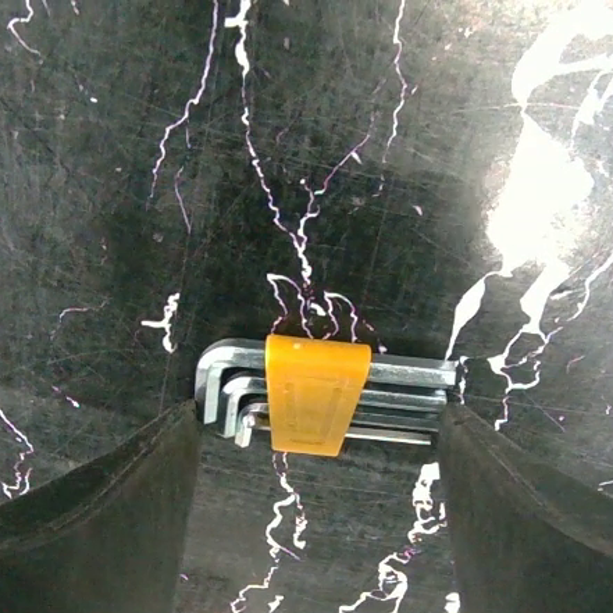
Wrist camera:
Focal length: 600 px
The breadth of the yellow holder at pixel 314,369 is about 2.1 cm.
